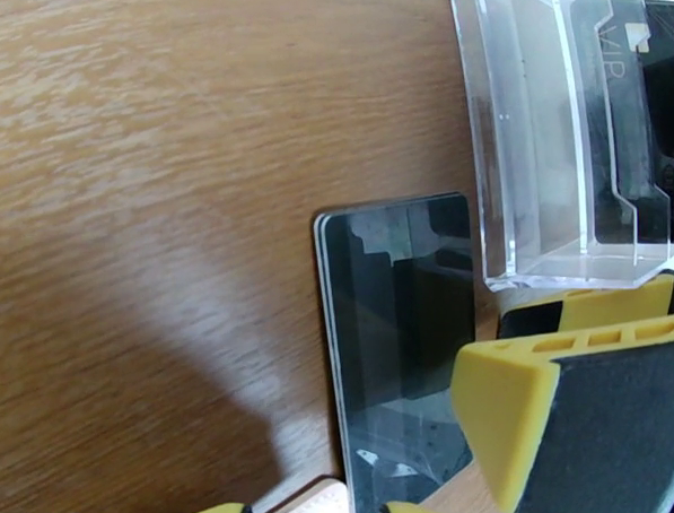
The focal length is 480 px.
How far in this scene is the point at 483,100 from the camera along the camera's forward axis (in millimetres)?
129

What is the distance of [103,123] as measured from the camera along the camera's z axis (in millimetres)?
65

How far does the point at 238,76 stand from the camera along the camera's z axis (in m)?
0.08

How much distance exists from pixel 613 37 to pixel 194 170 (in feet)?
0.45

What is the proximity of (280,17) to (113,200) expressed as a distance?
48mm

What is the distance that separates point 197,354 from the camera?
3.12 inches

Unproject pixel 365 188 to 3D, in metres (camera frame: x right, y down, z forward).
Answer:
(0.006, -0.015, 0.102)

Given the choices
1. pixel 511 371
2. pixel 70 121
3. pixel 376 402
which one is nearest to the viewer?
pixel 70 121

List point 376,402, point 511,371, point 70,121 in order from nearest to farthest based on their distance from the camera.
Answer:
1. point 70,121
2. point 511,371
3. point 376,402

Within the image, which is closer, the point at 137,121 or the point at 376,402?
the point at 137,121

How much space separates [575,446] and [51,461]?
9.0 cm

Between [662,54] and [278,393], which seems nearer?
[278,393]

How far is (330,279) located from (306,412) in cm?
2.8

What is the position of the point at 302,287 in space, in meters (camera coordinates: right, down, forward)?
(-0.007, 0.006, 0.093)

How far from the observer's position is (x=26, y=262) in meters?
0.06

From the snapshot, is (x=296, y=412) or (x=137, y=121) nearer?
(x=137, y=121)

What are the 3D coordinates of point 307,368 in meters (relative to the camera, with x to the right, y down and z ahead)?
(-0.006, 0.023, 0.096)

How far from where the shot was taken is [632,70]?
0.12 metres

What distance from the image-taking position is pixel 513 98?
0.14 m

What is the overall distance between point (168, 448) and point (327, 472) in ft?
0.13

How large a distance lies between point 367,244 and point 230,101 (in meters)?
0.04

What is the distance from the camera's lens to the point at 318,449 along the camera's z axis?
0.10 metres

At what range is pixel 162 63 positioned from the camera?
0.231ft
